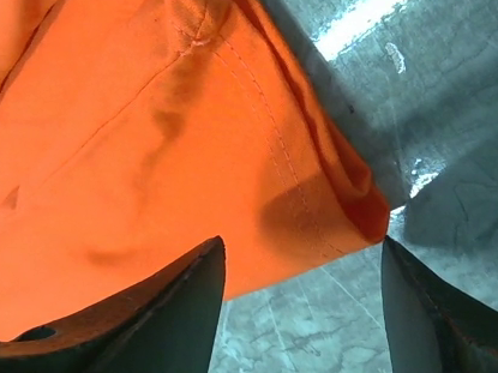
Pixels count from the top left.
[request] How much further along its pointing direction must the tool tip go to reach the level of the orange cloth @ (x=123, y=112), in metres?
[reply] 0.043m ahead.
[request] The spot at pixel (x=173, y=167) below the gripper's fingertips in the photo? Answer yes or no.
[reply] No.
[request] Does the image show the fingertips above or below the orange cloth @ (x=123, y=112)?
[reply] The fingertips appear below the orange cloth @ (x=123, y=112) in the image.
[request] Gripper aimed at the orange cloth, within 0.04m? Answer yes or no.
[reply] No
